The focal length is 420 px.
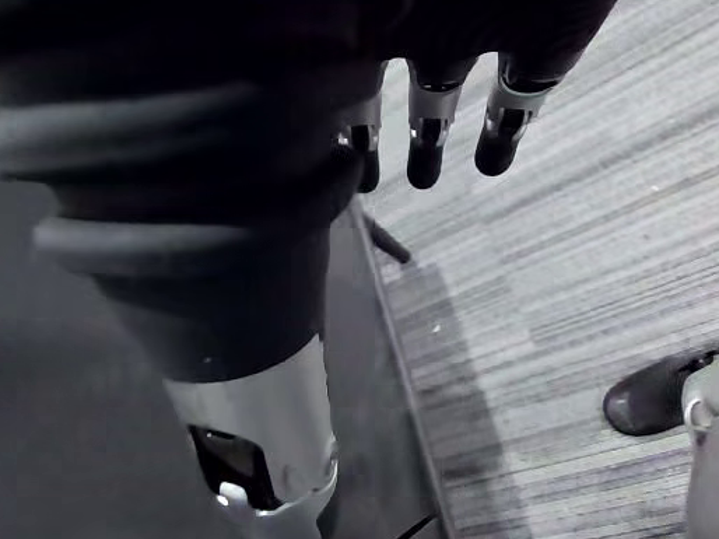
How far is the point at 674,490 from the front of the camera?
1.566 feet

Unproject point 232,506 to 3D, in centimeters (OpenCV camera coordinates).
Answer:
(-2.3, 4.2, 7.6)

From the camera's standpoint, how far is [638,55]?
1.976ft

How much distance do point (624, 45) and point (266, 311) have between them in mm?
765

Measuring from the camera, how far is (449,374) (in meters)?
0.653

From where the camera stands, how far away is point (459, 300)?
2.199ft

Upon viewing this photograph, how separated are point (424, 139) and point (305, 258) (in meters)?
0.106

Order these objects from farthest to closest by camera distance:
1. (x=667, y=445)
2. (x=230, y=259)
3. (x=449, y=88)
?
1. (x=667, y=445)
2. (x=449, y=88)
3. (x=230, y=259)

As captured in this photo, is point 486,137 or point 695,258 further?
point 695,258

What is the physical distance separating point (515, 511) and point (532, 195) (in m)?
0.446

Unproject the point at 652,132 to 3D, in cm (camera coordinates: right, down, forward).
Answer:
(40.2, -18.9, 57.3)

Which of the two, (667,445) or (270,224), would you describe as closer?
(270,224)

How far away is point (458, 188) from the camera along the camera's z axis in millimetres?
712

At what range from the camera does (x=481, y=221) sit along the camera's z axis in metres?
0.677

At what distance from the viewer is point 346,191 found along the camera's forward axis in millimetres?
62

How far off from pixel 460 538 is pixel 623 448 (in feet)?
0.811

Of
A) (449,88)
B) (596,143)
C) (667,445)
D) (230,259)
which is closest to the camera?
(230,259)

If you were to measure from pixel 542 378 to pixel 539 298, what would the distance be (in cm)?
11.1

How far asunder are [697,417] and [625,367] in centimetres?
35.5

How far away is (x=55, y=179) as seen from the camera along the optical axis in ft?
0.162

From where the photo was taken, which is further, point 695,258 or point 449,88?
point 695,258

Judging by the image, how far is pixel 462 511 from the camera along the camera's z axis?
1.939ft

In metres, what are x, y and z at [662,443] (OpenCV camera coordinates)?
(0.357, 0.204, 0.493)
